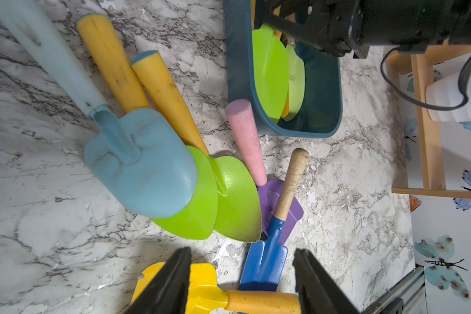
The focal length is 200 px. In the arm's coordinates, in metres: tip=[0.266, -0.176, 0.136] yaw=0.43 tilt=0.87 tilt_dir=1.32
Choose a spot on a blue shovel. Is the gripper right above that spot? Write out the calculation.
Blue shovel: pixel (136, 156)
Spot straight below the gripper: (169, 221)
Offset right in the image ≈ -0.035 m
Offset up in the image ≈ 0.053 m
Image right, in the arm's axes = (cos(yaw), sin(yaw)) = (cos(0.43), sin(0.43)) = (0.909, 0.417)
Image up, in the arm's axes = (-sin(yaw), cos(yaw)) = (-0.417, 0.909)
Move = offset right · image right + offset up · image up = -0.035 · (0.909, 0.417) + 0.053 · (-0.417, 0.909) = (-0.054, 0.034) m
Target = tip + move = (0.266, -0.176) + (-0.054, 0.034) = (0.212, -0.142) m
Distance to move = √((-0.054)² + 0.034²) = 0.064 m
Lined up (within 0.02 m)? 0.064 ≥ 0.02, so no
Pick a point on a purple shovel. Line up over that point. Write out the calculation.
Purple shovel: pixel (238, 110)
Spot straight below the gripper: (169, 221)
Offset right in the image ≈ 0.040 m
Offset up in the image ≈ 0.095 m
Image right, in the arm's axes = (cos(yaw), sin(yaw)) = (cos(0.43), sin(0.43)) = (0.909, 0.417)
Image up, in the arm's axes = (-sin(yaw), cos(yaw)) = (-0.417, 0.909)
Move = offset right · image right + offset up · image up = 0.040 · (0.909, 0.417) + 0.095 · (-0.417, 0.909) = (-0.003, 0.103) m
Target = tip + move = (0.266, -0.176) + (-0.003, 0.103) = (0.263, -0.073) m
Distance to move = √((-0.003)² + 0.103²) = 0.103 m
Lined up before the move (within 0.02 m)? 0.103 ≥ 0.02, so no
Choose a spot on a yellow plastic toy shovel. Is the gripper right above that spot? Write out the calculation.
Yellow plastic toy shovel: pixel (261, 303)
Spot straight below the gripper: (169, 221)
Offset right in the image ≈ 0.102 m
Offset up in the image ≈ -0.092 m
Image right, in the arm's axes = (cos(yaw), sin(yaw)) = (cos(0.43), sin(0.43)) = (0.909, 0.417)
Image up, in the arm's axes = (-sin(yaw), cos(yaw)) = (-0.417, 0.909)
Move = offset right · image right + offset up · image up = 0.102 · (0.909, 0.417) + (-0.092) · (-0.417, 0.909) = (0.131, -0.041) m
Target = tip + move = (0.266, -0.176) + (0.131, -0.041) = (0.397, -0.217) m
Distance to move = √(0.131² + (-0.041)²) = 0.137 m
Lined up (within 0.02 m)? 0.137 ≥ 0.02, so no
